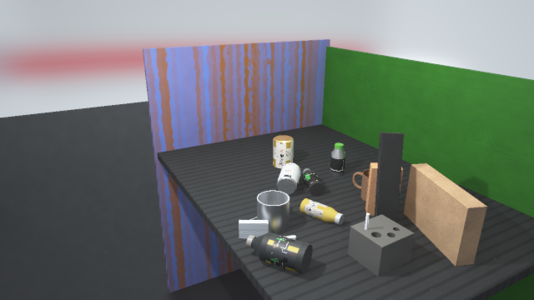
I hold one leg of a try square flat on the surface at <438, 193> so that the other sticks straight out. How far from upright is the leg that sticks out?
90°
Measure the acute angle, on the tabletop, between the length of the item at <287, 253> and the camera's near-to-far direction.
63°
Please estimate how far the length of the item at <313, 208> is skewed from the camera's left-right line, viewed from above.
39°
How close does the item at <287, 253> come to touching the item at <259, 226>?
47 mm
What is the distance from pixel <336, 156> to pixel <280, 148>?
200 mm
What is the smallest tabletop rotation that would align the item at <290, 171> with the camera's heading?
10°
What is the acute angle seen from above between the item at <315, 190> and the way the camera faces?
9°
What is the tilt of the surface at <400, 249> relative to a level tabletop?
90°
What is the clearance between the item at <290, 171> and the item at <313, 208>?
83 mm
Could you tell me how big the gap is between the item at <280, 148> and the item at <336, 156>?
141 mm
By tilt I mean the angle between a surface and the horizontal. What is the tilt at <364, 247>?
90°
